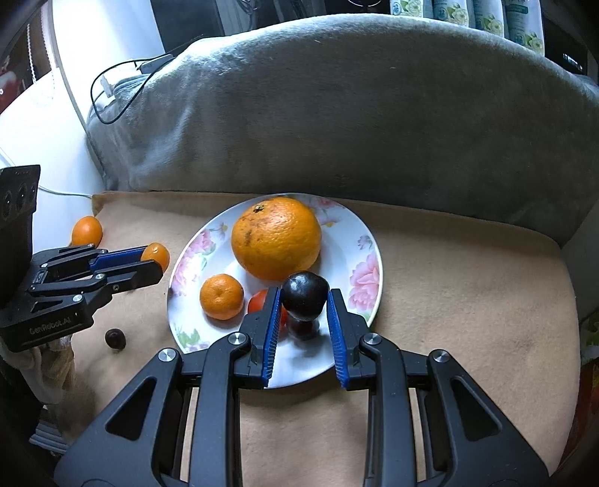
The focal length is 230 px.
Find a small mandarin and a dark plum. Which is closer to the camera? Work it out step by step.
Small mandarin: at (221, 296), depth ≈ 16.2 cm
Dark plum: at (305, 295), depth ≈ 11.6 cm
Depths: 11.6 < 16.2
Closer to the camera: dark plum
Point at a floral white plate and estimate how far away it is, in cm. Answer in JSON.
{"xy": [352, 239], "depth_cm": 18.4}
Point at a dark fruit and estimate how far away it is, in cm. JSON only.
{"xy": [115, 339], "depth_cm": 16.4}
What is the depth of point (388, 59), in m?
0.114
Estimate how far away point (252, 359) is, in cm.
7.2
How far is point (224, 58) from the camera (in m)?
0.144
